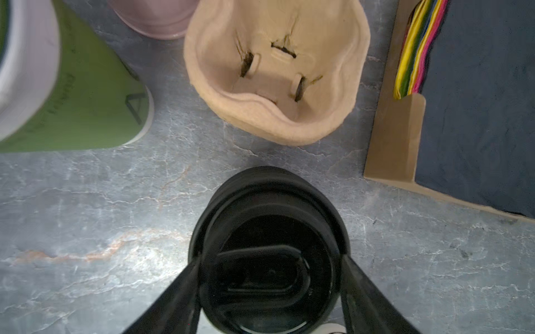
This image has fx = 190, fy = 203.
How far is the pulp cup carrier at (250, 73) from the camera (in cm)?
11.2
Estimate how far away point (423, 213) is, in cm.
19.5
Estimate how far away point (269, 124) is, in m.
0.108
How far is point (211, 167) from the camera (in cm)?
17.2
